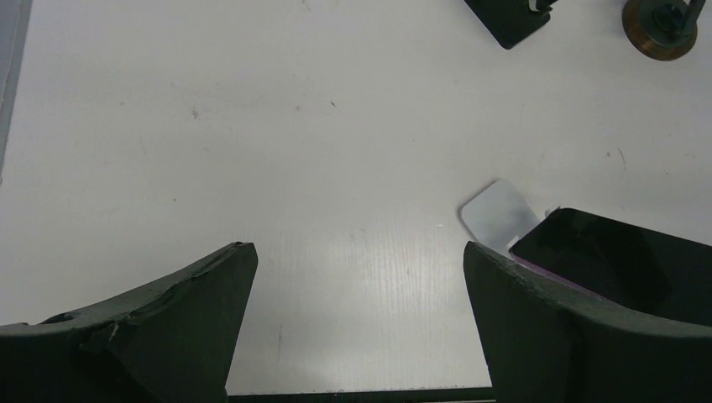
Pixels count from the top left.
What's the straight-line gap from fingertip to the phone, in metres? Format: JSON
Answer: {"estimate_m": 0.210}
